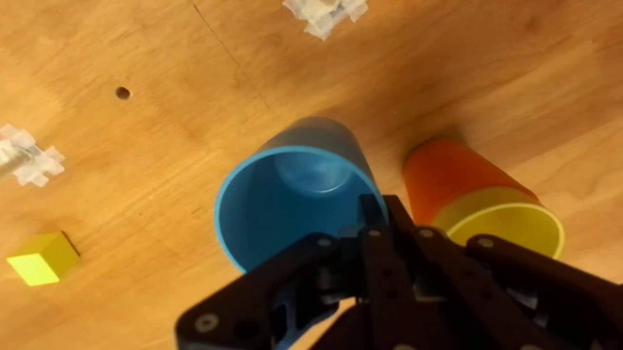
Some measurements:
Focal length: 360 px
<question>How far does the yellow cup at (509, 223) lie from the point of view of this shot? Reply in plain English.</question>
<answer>The depth is 9.5 in.</answer>
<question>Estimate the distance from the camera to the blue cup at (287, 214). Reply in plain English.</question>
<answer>About 8.4 in from the camera.</answer>
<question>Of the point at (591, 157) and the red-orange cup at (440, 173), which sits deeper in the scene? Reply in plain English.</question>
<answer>the point at (591, 157)</answer>
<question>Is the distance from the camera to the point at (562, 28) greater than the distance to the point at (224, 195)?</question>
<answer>Yep.</answer>
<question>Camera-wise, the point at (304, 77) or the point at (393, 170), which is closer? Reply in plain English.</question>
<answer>The point at (304, 77) is nearer.</answer>
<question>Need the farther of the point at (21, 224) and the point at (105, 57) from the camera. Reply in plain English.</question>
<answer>It's the point at (21, 224).</answer>
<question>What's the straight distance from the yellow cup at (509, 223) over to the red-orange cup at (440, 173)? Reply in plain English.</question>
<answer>2.3 in</answer>
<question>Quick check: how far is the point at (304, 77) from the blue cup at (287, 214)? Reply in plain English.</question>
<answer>Straight line: 4.0 in.</answer>
